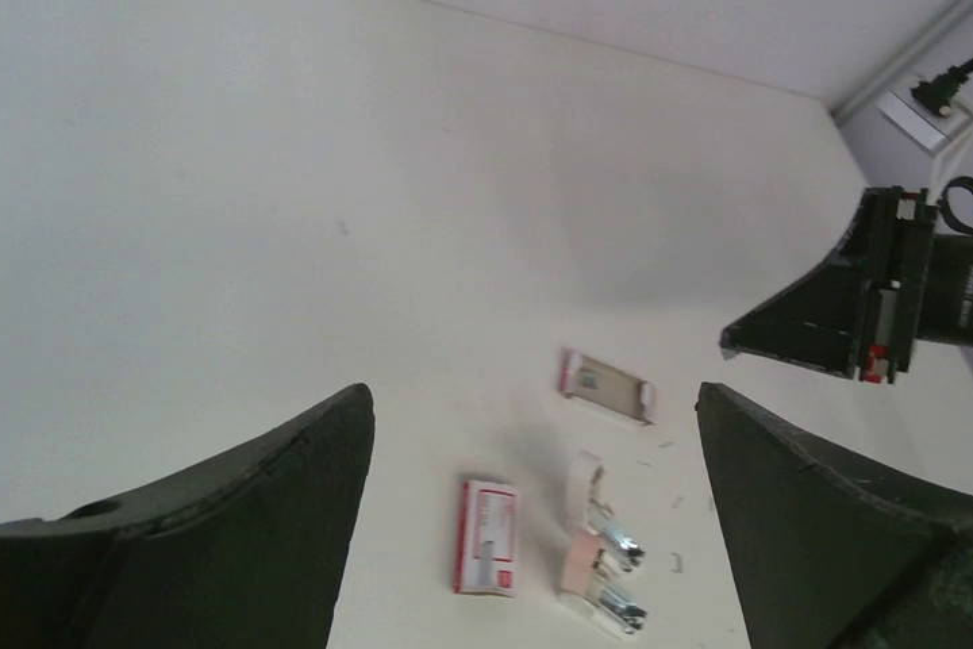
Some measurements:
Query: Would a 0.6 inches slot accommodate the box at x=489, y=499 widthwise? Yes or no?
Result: no
